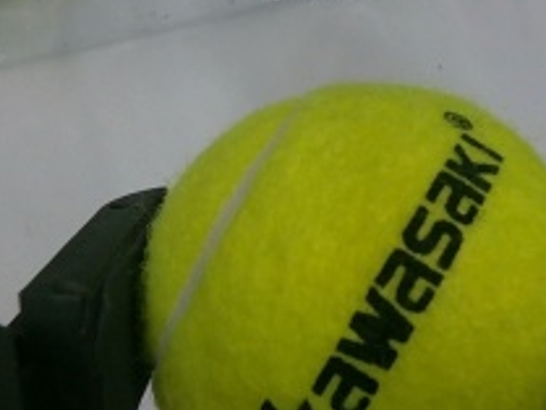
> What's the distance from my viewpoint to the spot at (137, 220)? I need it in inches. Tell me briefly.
About 3.4 inches from the camera.
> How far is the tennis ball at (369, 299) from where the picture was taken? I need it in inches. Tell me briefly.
Depth: 2.5 inches.
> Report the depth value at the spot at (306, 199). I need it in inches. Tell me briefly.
Somewhere near 2.6 inches.
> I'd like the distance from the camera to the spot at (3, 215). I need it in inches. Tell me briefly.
9.9 inches or so.
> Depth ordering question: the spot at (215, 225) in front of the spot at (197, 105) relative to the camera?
yes
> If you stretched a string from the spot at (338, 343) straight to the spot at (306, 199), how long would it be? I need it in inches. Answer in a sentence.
I get 0.7 inches.
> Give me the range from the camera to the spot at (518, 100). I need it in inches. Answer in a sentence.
It's roughly 12.0 inches from the lens.
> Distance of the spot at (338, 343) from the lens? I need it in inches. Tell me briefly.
About 2.5 inches from the camera.
